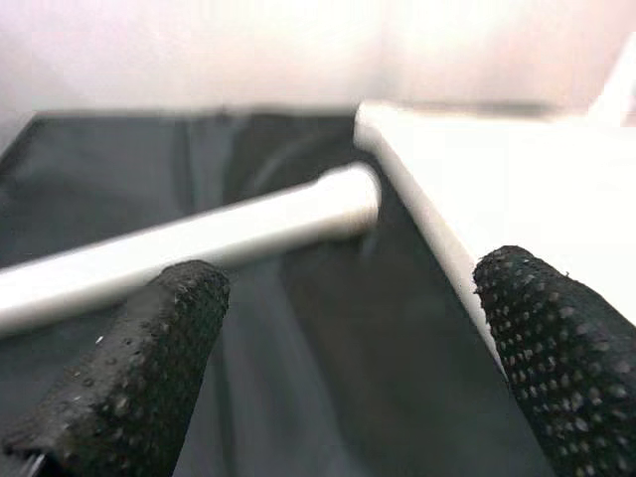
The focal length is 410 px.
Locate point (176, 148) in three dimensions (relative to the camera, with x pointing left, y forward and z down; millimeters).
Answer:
(177, 494, -109)

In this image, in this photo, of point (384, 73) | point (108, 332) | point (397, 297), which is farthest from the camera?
point (384, 73)

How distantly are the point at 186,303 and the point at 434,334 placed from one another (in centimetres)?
22.0

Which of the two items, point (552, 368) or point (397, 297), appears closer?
point (552, 368)

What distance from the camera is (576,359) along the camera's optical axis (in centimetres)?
6.5

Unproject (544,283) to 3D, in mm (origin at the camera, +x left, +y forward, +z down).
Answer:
(-43, 77, 9)

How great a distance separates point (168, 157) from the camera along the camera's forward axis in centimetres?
47.0

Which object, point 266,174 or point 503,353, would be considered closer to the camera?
point 503,353

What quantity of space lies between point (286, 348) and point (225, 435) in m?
0.06

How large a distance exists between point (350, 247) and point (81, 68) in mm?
444

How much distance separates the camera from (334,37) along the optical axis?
0.58 meters

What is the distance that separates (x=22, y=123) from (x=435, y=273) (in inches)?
21.93

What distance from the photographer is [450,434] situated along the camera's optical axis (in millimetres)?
206

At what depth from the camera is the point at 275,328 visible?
0.26m

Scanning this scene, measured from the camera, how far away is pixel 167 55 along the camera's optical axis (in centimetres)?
53.9

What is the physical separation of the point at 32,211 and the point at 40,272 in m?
0.14

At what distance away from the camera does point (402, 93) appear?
66.2 cm

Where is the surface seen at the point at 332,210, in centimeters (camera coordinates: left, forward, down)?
(-0.9, 32.5, -2.2)

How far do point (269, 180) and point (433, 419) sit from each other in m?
0.29

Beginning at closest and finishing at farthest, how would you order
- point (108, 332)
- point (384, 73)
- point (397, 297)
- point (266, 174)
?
point (108, 332) → point (397, 297) → point (266, 174) → point (384, 73)

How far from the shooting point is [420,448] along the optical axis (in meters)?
0.20

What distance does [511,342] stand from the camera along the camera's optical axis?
3.24 inches

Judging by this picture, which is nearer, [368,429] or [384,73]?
[368,429]
